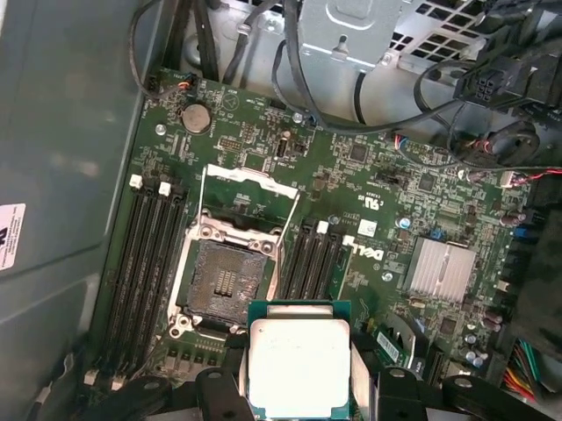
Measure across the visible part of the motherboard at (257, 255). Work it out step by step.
Actual size ≈ 31.1 cm
Endpoints: (115, 223), (492, 308)
Apparent size = √((492 − 115)² + (308 − 223)²) = 386 px
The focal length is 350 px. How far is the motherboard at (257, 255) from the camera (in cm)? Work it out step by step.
Depth = focal length × actual size ÷ apparent size = 350 × 31.1 ÷ 386 = 28.2 cm
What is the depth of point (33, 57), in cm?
13.8
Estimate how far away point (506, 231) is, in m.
0.281
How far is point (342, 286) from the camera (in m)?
0.274
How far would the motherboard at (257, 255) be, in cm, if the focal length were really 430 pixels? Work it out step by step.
Depth = focal length × actual size ÷ apparent size = 430 × 31.1 ÷ 386 = 34.6 cm
